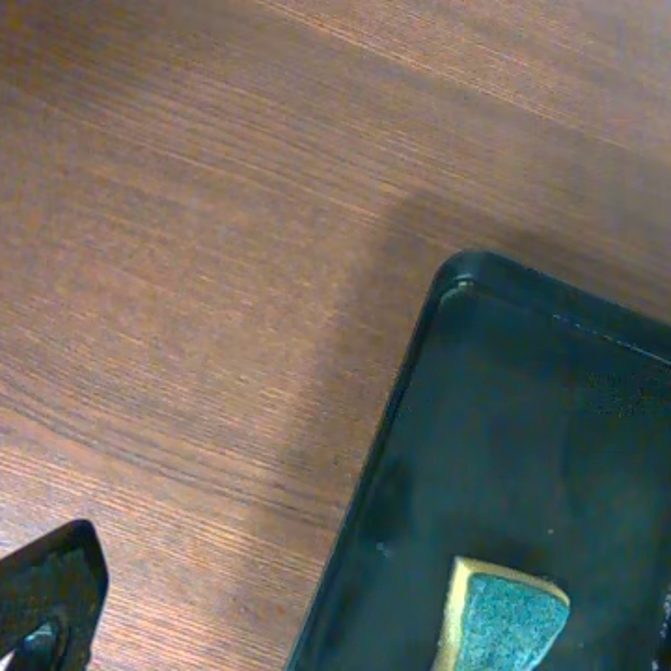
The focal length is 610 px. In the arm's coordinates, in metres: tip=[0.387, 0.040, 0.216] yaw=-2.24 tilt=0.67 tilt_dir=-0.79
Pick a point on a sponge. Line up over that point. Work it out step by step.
Sponge: pixel (506, 606)
Going straight down, the gripper lands at: (363, 492)
Offset right in the picture: about 0.067 m
Offset up in the picture: about -0.051 m
Picture right, in the arm's axes = (cos(yaw), sin(yaw)) = (cos(-2.24), sin(-2.24)) = (-0.620, -0.784)
Picture up, in the arm's axes = (-sin(yaw), cos(yaw)) = (0.784, -0.620)
Move = offset right * picture right + offset up * picture up = 0.067 * (-0.620, -0.784) + (-0.051) * (0.784, -0.620) = (-0.082, -0.021) m
Goal = tip + move = (0.387, 0.040) + (-0.082, -0.021) = (0.305, 0.019) m
Distance to move = sqrt((-0.082)^2 + (-0.021)^2) = 0.085 m
Lined up to begin with (within 0.02 m)? 0.085 >= 0.02, so no
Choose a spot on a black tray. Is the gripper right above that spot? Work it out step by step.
Black tray: pixel (576, 437)
Going straight down, the gripper lands at: (363, 492)
Offset right in the picture: about 0.116 m
Offset up in the picture: about 0.029 m
Picture right, in the arm's axes = (cos(yaw), sin(yaw)) = (cos(-2.24), sin(-2.24)) = (-0.620, -0.784)
Picture up, in the arm's axes = (-sin(yaw), cos(yaw)) = (0.784, -0.620)
Move = offset right * picture right + offset up * picture up = 0.116 * (-0.620, -0.784) + 0.029 * (0.784, -0.620) = (-0.049, -0.109) m
Goal = tip + move = (0.387, 0.040) + (-0.049, -0.109) = (0.338, -0.069) m
Distance to move = sqrt((-0.049)^2 + (-0.109)^2) = 0.120 m
Lined up (within 0.02 m)? 0.120 >= 0.02, so no
